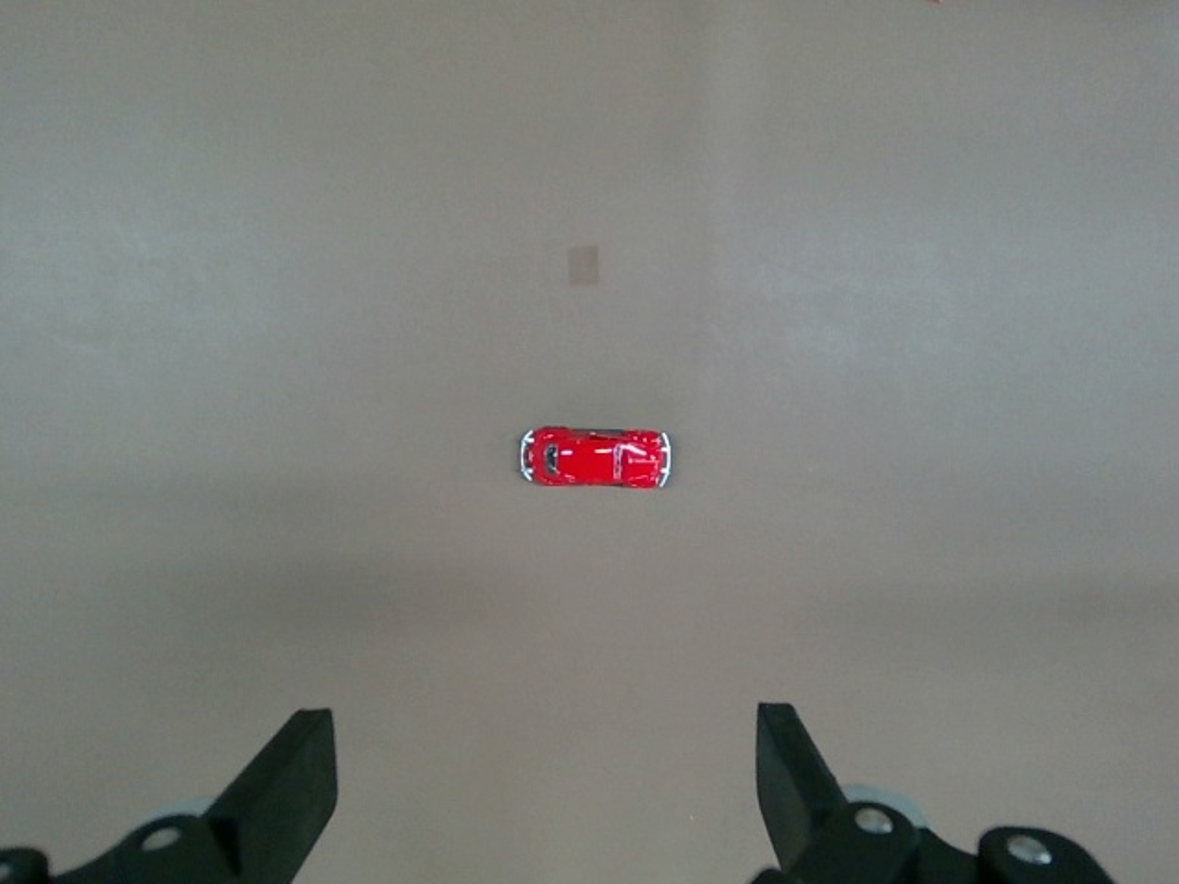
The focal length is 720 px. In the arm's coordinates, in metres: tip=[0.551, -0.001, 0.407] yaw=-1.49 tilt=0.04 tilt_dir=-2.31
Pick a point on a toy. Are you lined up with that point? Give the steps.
Toy: pixel (594, 457)
Where the gripper would land: (568, 472)
Gap right in the image ≈ 0.020 m
Gap up in the image ≈ 0.011 m
Image right, in the arm's axes = (cos(yaw), sin(yaw)) = (cos(-1.49), sin(-1.49)) = (0.081, -0.997)
Image up, in the arm's axes = (-sin(yaw), cos(yaw)) = (0.997, 0.081)
Move = gap right × image right + gap up × image up = 0.020 × (0.081, -0.997) + 0.011 × (0.997, 0.081) = (0.013, -0.019) m
New position = tip + move = (0.551, -0.001) + (0.013, -0.019) = (0.564, -0.020) m
Distance to move = √(0.013² + (-0.019)²) = 0.023 m
Lined up (within 0.02 m)? 0.023 ≥ 0.02, so no
